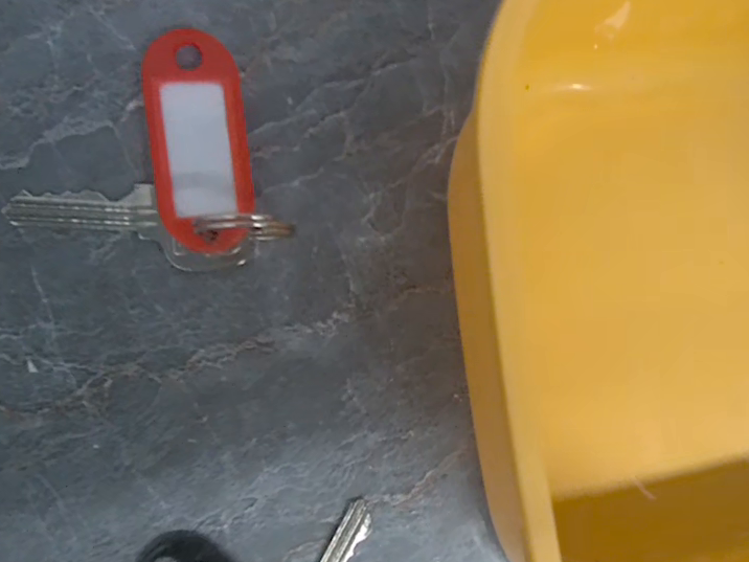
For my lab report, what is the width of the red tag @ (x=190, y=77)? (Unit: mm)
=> 22 millimeters
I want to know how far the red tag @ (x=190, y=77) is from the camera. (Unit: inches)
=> 6.5 inches
